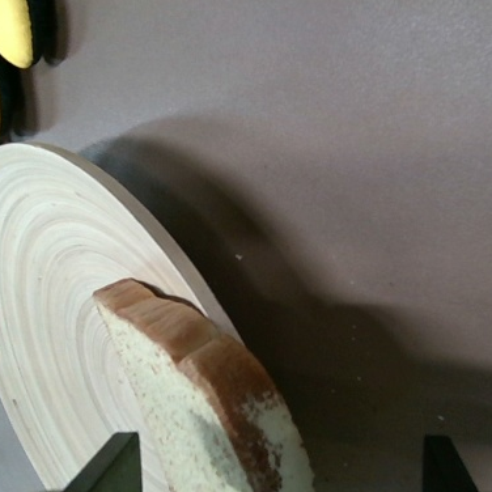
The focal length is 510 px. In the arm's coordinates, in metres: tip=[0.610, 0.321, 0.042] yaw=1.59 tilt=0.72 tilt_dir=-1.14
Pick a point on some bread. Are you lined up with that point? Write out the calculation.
Bread: pixel (219, 421)
Where the gripper would land, going straight down: (286, 448)
Offset right in the picture ~ 0.000 m
Offset up in the picture ~ 0.027 m
Picture right, in the arm's axes = (cos(yaw), sin(yaw)) = (cos(1.59), sin(1.59)) = (-0.019, 1.000)
Picture up, in the arm's axes = (-sin(yaw), cos(yaw)) = (-1.000, -0.019)
Move = offset right * picture right + offset up * picture up = 0.000 * (-0.019, 1.000) + 0.027 * (-1.000, -0.019) = (-0.027, -0.001) m
Target = tip + move = (0.610, 0.321) + (-0.027, -0.001) = (0.583, 0.320) m
Length of the move = sqrt((-0.027)**2 + (-0.001)**2) = 0.027 m
Lined up (within 0.02 m)? 0.027 >= 0.02, so no
